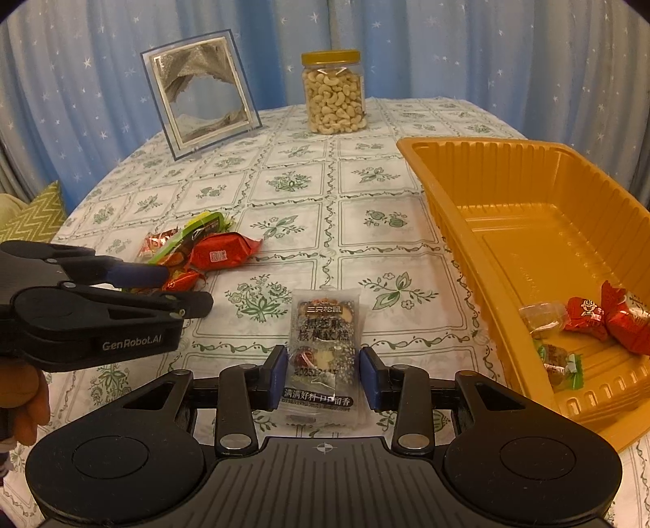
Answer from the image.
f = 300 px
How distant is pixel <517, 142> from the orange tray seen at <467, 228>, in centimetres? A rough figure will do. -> Looks like 18 cm.
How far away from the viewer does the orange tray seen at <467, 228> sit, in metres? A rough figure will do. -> Maybe 0.15 m.
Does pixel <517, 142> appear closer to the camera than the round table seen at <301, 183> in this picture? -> yes
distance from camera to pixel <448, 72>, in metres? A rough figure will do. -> 0.57 m or so.
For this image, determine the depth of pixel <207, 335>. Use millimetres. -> Its depth is about 195 mm.
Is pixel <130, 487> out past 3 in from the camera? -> no
